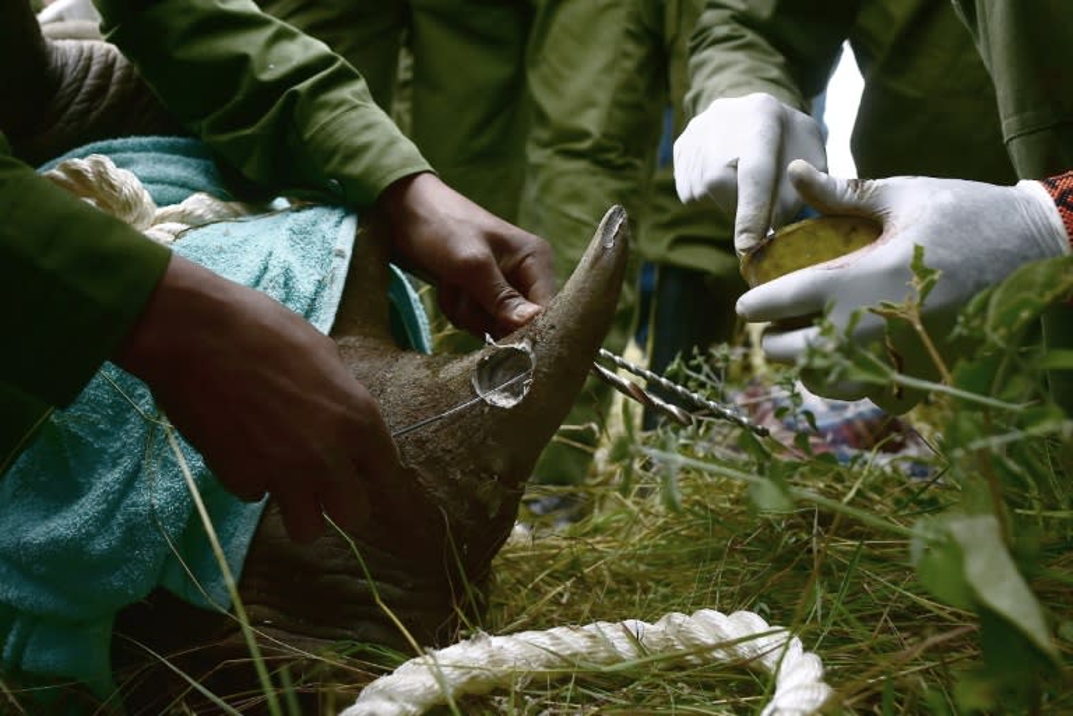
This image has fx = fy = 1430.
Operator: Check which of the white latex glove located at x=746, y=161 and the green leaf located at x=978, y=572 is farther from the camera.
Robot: The white latex glove.
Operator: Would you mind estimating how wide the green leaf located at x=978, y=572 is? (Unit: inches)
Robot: Roughly 1.4 inches.
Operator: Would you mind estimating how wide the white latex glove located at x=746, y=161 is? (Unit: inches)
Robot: Roughly 3.8 inches.
